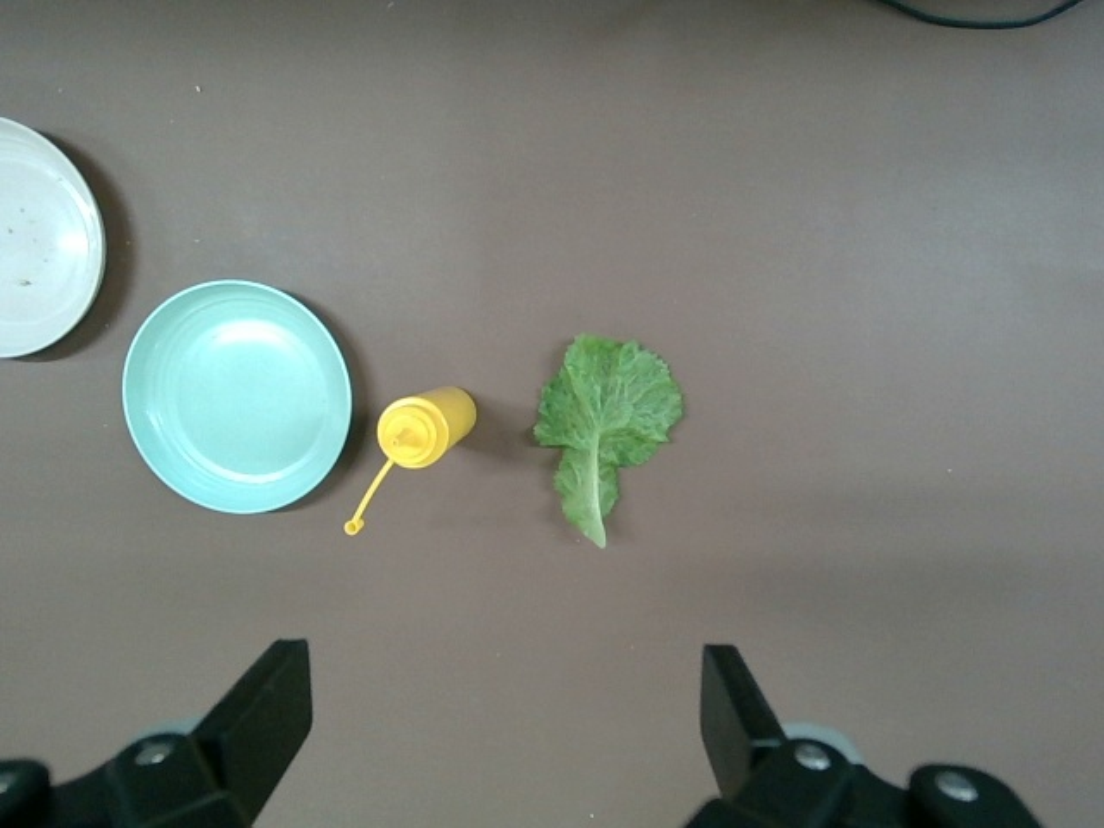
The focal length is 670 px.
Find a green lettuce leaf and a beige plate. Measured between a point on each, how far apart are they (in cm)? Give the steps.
Green lettuce leaf: at (604, 416), depth ≈ 55.6 cm
Beige plate: at (38, 233), depth ≈ 56.4 cm
Gap across the image ≈ 50.6 cm
Depth gap = 56.4 − 55.6 = 0.8 cm
Distance = √(gap across the image² + depth gap²) = √(50.6² + 0.8²) = 50.6 cm
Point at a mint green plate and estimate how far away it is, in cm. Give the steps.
Pixel: (235, 397)
Opposite edges: (238, 280), (238, 513)
Span in pixels = 513 − 280 = 233 px
True span ≈ 19.9 cm
Distance from the camera = focal length × true span ÷ span in pixels = 670 × 19.9 ÷ 233 = 57.2 cm
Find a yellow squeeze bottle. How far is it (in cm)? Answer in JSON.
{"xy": [423, 430], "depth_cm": 43.1}
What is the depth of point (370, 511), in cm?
59.4
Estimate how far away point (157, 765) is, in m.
0.10
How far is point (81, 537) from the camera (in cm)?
60.8
